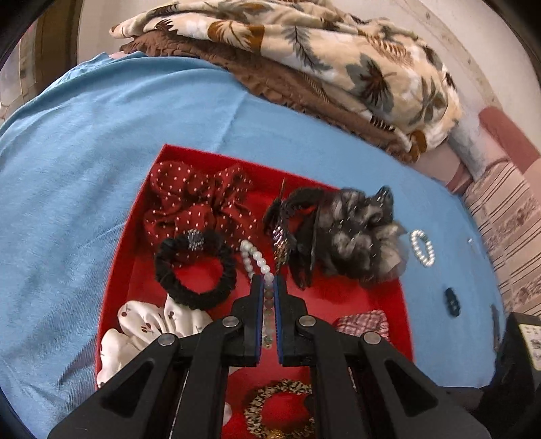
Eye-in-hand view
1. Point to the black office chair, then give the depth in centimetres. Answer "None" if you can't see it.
None
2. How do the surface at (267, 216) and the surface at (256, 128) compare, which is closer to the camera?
The surface at (267, 216)
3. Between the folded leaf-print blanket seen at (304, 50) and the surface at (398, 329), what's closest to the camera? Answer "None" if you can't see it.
The surface at (398, 329)
